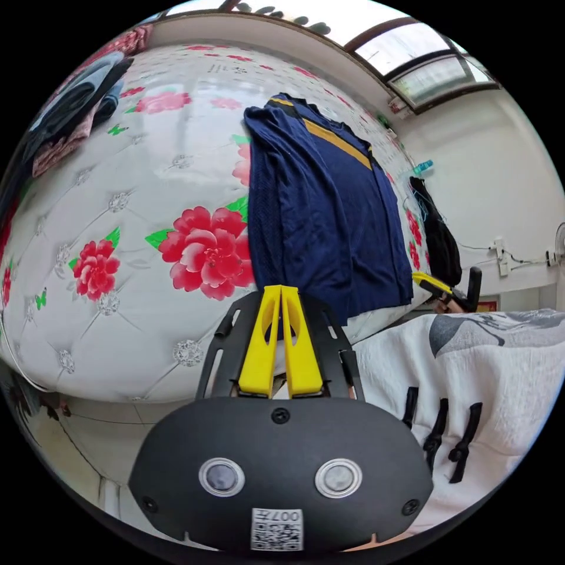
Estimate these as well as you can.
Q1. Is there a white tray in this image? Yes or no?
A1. No

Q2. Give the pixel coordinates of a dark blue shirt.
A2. 318,218

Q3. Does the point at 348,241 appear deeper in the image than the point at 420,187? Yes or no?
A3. No

